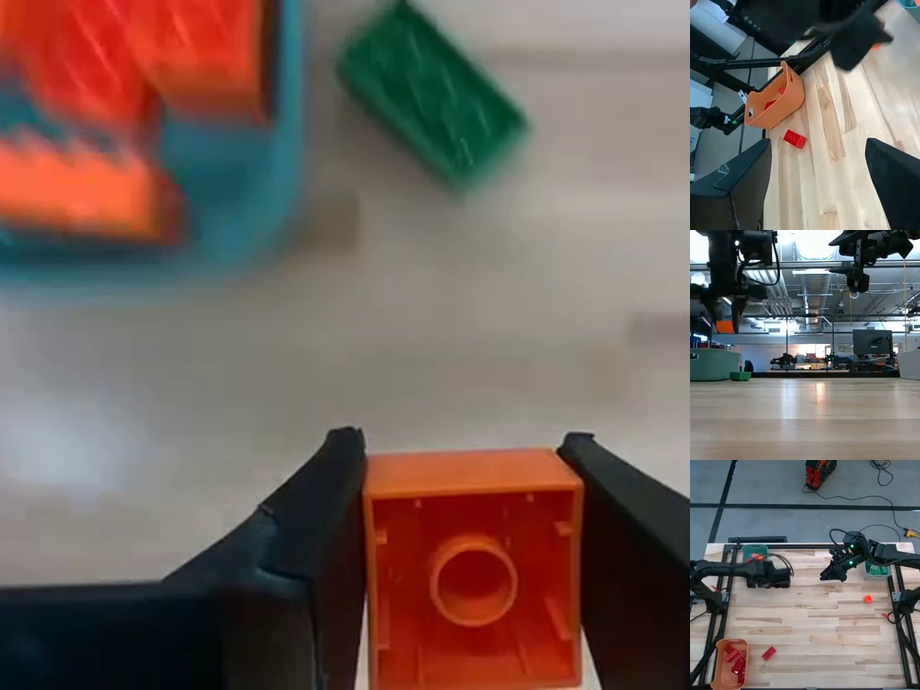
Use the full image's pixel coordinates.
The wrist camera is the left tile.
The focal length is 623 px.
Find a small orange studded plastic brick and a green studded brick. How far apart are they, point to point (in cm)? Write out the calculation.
Small orange studded plastic brick: at (472, 589), depth ≈ 8.9 cm
Green studded brick: at (430, 90), depth ≈ 20.2 cm
Gap in the image plane ≈ 11.9 cm
Depth gap = 20.2 − 8.9 = 11.3 cm
Total distance = √(gap in the image plane² + depth gap²) = √(11.9² + 11.3²) = 16.4 cm
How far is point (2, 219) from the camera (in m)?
0.195
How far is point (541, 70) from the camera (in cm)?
22.2
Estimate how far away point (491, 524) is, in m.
0.088
